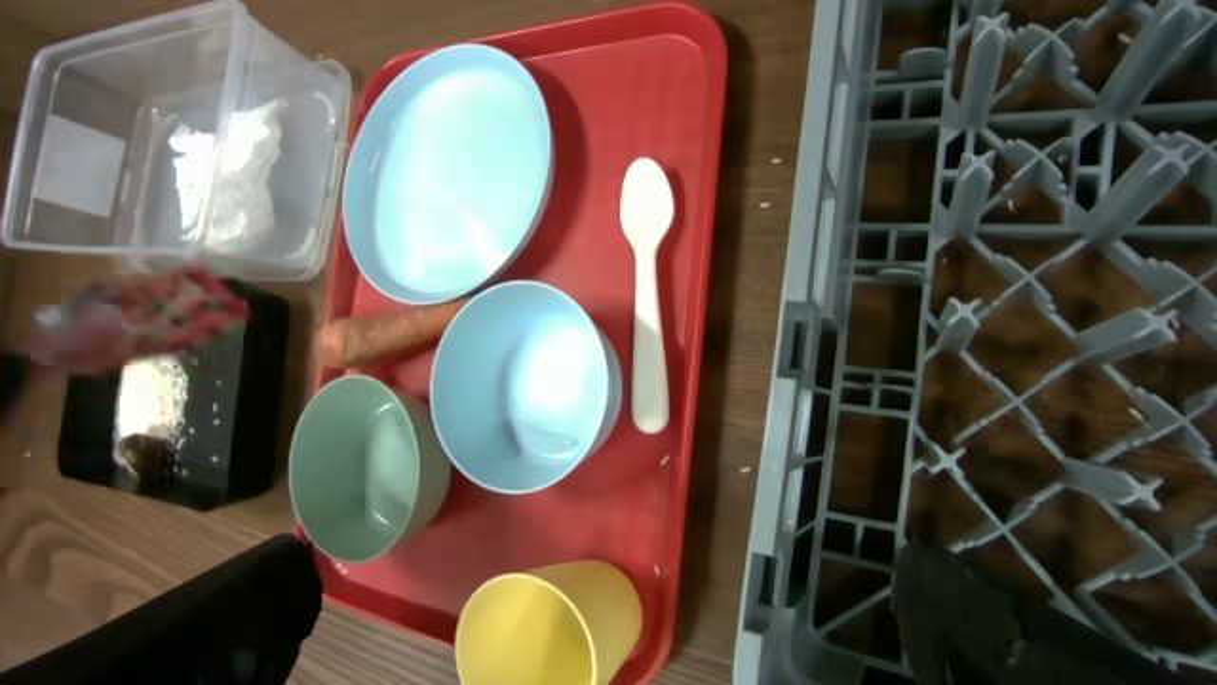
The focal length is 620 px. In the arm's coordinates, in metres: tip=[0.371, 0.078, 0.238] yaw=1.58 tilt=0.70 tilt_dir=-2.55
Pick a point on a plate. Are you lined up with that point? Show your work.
Plate: at (449, 168)
Spot straight below the gripper: (770, 487)
Gap right in the picture ~ -0.238 m
Gap up in the picture ~ 0.205 m
Picture right, in the arm's axes = (cos(yaw), sin(yaw)) = (cos(1.58), sin(1.58)) = (-0.009, 1.000)
Picture up, in the arm's axes = (-sin(yaw), cos(yaw)) = (-1.000, -0.009)
Move = gap right * picture right + gap up * picture up = -0.238 * (-0.009, 1.000) + 0.205 * (-1.000, -0.009) = (-0.203, -0.240) m
Target = tip + move = (0.371, 0.078) + (-0.203, -0.240) = (0.168, -0.162) m
Length of the move = sqrt((-0.203)**2 + (-0.240)**2) = 0.314 m
Lined up (within 0.02 m)? 0.314 >= 0.02, so no
